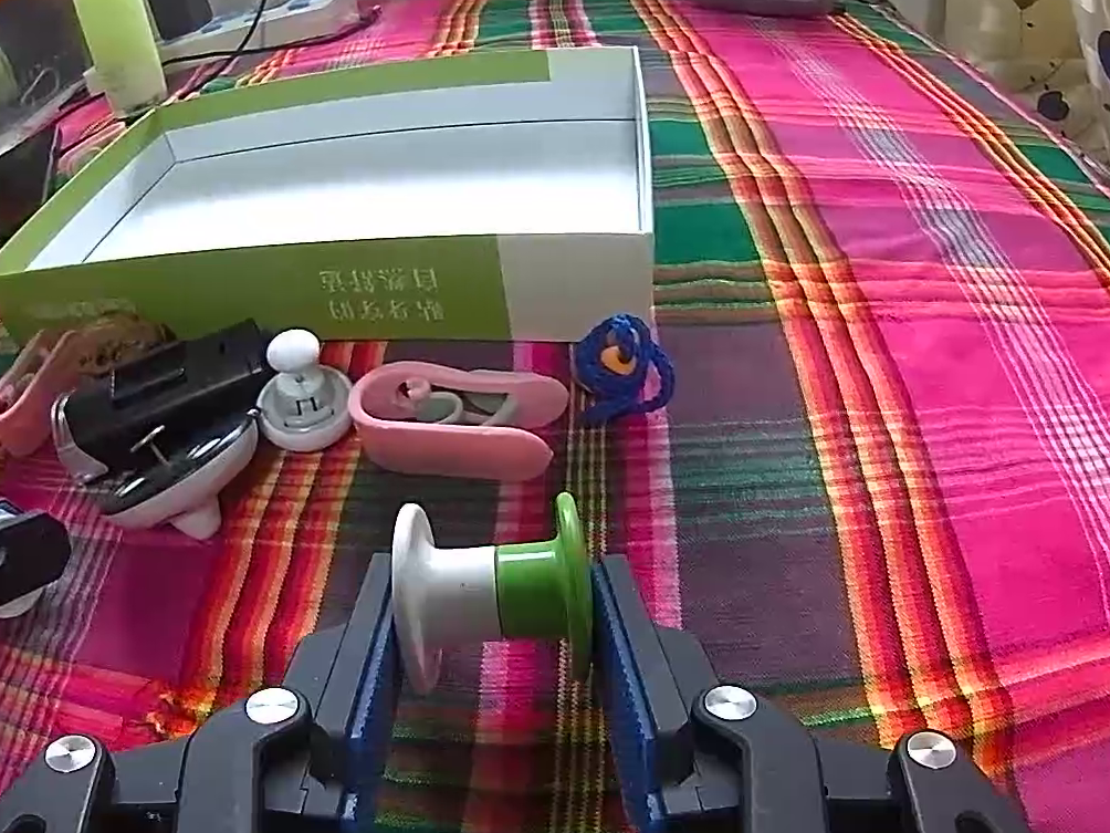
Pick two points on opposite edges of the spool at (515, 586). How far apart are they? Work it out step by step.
Physical size ≈ 3.0 cm
Edge pixels: (392, 600), (589, 578)
Size in the image = √((589 − 392)² + (600 − 578)²) = 198 px
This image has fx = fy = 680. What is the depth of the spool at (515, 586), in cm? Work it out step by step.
Depth = focal length × physical size ÷ size in the image = 680 × 3.0 ÷ 198 = 10.3 cm
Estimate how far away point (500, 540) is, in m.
0.15
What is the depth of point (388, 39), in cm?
42.5
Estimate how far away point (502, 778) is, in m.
0.11
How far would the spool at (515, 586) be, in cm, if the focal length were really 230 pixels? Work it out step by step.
Depth = focal length × physical size ÷ size in the image = 230 × 3.0 ÷ 198 = 3.5 cm
